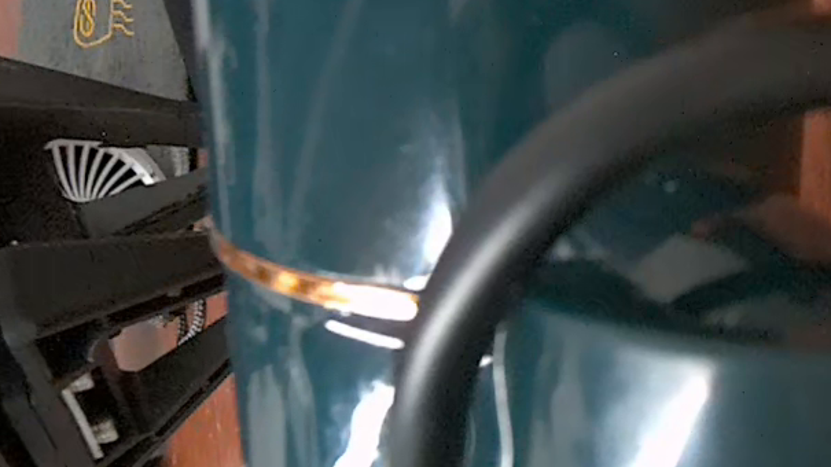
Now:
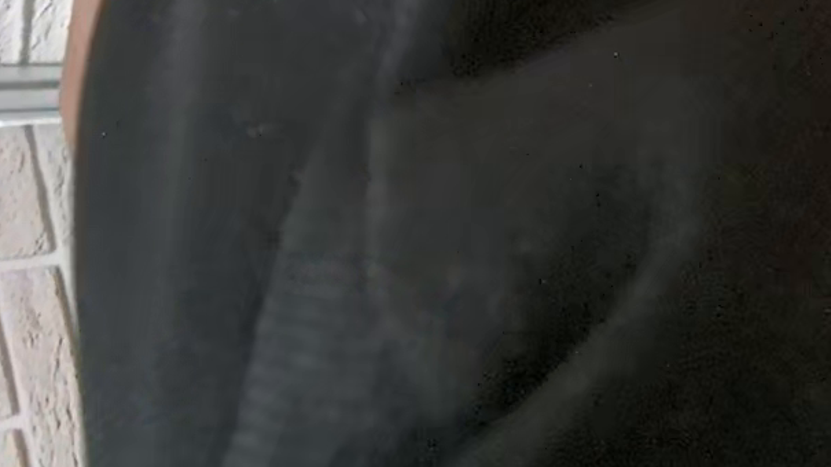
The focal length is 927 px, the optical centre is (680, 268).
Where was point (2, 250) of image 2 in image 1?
out of view
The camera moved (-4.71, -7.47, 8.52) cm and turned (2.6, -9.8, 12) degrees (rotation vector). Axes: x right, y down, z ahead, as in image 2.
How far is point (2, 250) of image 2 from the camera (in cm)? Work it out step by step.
Same point in image 1: out of view, so can't triangulate
Estimated depth ≈ 72.9 cm
